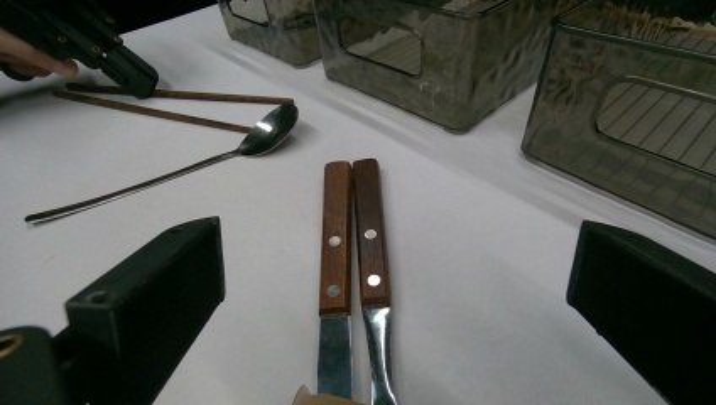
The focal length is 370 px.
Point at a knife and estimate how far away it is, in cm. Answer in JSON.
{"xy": [367, 169], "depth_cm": 21.3}
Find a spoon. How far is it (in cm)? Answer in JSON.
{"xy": [269, 130], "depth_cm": 24.8}
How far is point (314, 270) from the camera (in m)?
0.180
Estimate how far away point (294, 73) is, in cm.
34.2
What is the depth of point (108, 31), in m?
0.320
